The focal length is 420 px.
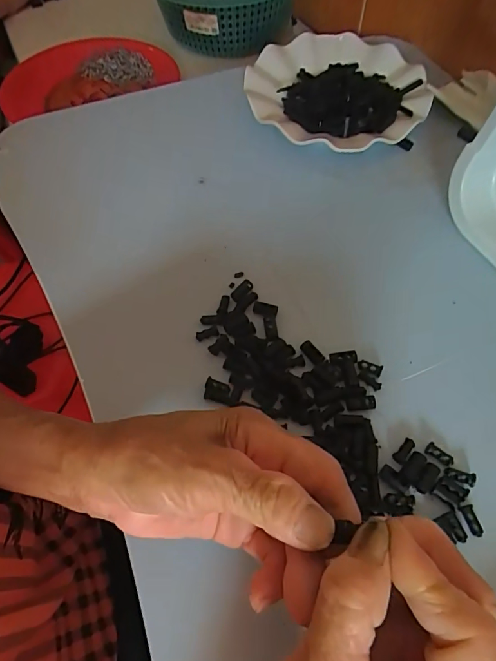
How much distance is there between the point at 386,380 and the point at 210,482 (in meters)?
0.17

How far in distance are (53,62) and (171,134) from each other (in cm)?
36.3

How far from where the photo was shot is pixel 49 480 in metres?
0.21

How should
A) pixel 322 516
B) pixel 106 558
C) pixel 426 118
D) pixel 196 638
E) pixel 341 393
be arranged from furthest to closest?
pixel 426 118 > pixel 106 558 > pixel 341 393 > pixel 196 638 > pixel 322 516

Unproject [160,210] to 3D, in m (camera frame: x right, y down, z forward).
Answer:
(-0.102, -0.139, 0.492)

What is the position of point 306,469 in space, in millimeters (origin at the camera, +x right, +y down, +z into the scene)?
(26, 62, 188)

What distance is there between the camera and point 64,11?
0.74 metres

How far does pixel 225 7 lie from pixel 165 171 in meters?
0.25

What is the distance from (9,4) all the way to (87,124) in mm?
576

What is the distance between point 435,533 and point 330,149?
0.32 metres

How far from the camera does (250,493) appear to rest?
17.0 cm

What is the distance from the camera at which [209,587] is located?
0.23 metres

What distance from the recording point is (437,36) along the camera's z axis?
1.541 feet

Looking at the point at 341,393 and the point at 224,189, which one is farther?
the point at 224,189

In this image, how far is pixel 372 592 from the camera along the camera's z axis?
139mm

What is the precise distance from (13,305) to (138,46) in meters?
0.45

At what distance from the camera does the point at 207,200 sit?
476mm

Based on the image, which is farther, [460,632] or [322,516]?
[322,516]

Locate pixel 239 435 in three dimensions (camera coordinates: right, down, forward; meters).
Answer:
(-0.004, 0.049, 0.195)

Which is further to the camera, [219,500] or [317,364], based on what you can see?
[317,364]

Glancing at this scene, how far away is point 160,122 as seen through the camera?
0.43 m

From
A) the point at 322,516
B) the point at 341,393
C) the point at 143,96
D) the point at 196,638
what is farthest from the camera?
the point at 143,96

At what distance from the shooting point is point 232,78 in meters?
0.44
